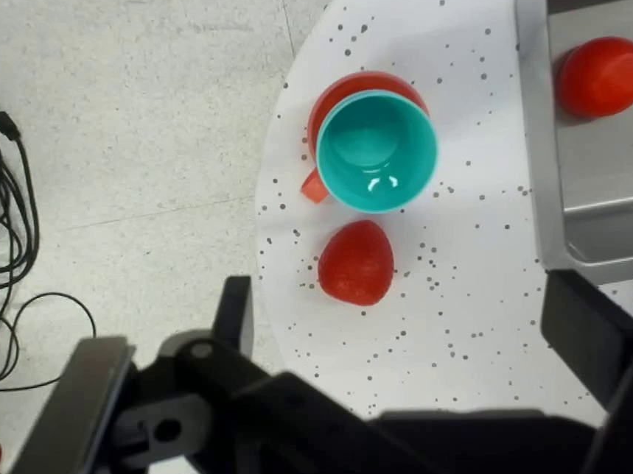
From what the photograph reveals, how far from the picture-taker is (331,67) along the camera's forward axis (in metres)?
0.28

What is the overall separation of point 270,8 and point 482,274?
2.034 ft

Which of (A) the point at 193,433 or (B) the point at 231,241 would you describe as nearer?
(A) the point at 193,433

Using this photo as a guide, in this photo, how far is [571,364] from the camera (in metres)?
0.15

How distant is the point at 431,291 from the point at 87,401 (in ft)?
0.84

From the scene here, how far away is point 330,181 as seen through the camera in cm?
22.7

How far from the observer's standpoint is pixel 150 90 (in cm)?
83.3

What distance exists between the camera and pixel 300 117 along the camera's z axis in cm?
29.3

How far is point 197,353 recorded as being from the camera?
0.360 ft

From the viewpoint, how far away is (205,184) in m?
0.87

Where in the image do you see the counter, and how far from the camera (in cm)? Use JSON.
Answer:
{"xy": [462, 334], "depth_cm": 33.2}

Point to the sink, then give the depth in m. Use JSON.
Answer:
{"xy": [540, 150], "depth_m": 0.292}

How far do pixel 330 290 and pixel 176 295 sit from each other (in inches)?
26.94

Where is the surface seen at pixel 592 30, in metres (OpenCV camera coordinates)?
(0.167, -0.126, 0.330)

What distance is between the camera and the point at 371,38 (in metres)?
0.28

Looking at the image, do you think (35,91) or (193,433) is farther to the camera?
(35,91)

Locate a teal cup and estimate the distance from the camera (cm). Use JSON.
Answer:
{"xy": [377, 150], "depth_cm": 28.3}

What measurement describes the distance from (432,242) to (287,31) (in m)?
0.59

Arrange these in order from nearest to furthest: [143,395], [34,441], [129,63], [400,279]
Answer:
[34,441] → [143,395] → [400,279] → [129,63]

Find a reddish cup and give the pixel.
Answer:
[338,99]

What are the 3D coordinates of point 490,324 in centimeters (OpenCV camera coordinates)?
(10.5, 5.3, 33.0)
